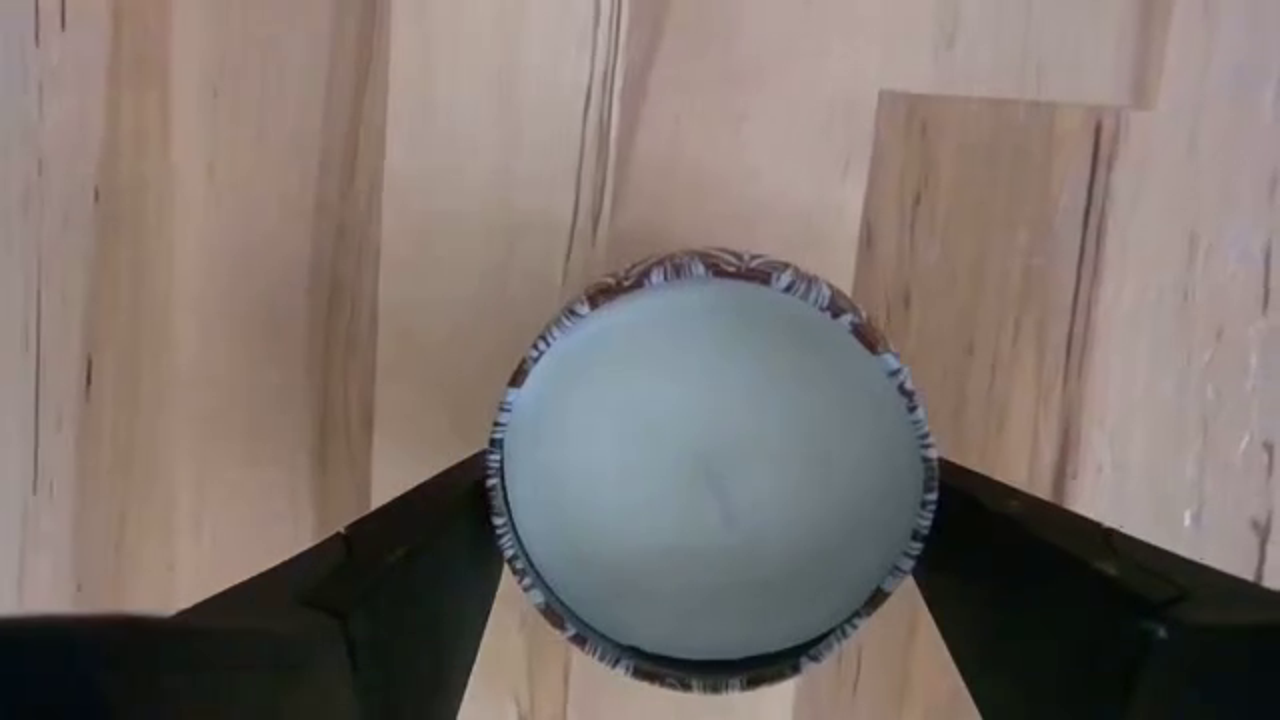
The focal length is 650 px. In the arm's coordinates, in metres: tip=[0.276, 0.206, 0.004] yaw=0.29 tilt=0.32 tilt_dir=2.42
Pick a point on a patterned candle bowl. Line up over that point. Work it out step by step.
Patterned candle bowl: at (713, 479)
Going straight down, the gripper lands at: (715, 472)
Offset right in the picture ≈ 0.001 m
Offset up in the picture ≈ 0.003 m
Picture right, in the arm's axes = (cos(yaw), sin(yaw)) = (cos(0.29), sin(0.29)) = (0.958, 0.286)
Picture up, in the arm's axes = (-sin(yaw), cos(yaw)) = (-0.286, 0.958)
Move = offset right × picture right + offset up × picture up = 0.001 × (0.958, 0.286) + 0.003 × (-0.286, 0.958) = (0.000, 0.003) m
Target = tip + move = (0.276, 0.206) + (0.000, 0.003) = (0.276, 0.209) m
Distance to move = √(0.000² + 0.003²) = 0.003 m
Lined up before the move (within 0.02 m)? 0.003 < 0.02, so yes
